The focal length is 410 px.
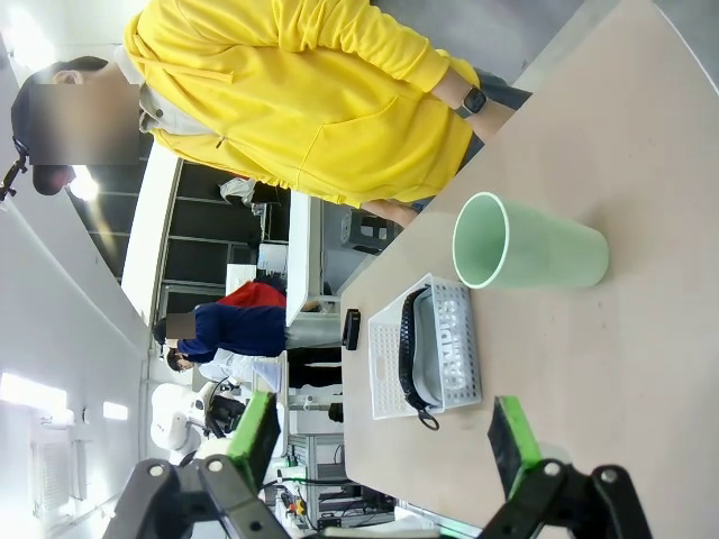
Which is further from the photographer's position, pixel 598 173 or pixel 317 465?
pixel 317 465

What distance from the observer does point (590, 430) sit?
375mm

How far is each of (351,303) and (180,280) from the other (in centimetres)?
498.8

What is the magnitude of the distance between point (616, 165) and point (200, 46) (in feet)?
2.07

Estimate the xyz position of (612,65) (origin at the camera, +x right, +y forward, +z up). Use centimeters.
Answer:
(28.9, 36.0, 24.5)

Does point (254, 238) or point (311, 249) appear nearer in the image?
point (311, 249)

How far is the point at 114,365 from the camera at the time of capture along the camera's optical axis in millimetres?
3734

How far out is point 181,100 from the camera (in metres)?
0.63

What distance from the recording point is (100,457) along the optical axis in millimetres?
2982

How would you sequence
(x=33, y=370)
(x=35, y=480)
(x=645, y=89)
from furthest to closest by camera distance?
1. (x=33, y=370)
2. (x=35, y=480)
3. (x=645, y=89)

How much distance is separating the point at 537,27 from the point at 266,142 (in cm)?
131.4

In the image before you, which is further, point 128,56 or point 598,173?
point 128,56

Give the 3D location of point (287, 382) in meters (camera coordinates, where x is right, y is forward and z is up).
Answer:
(-0.437, 2.350, -0.616)

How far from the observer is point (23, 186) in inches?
77.75

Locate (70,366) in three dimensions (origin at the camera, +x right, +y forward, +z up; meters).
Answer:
(-2.342, 2.658, -0.709)

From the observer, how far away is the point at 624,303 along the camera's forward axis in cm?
35.6

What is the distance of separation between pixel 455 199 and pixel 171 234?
223.00 inches

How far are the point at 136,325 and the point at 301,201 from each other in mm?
3644

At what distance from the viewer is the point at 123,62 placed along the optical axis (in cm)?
60.6

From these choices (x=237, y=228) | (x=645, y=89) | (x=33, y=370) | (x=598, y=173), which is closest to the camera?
(x=645, y=89)

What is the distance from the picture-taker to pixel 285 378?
2340mm

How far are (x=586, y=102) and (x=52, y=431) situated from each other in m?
3.32

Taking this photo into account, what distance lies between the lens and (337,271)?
285.1cm
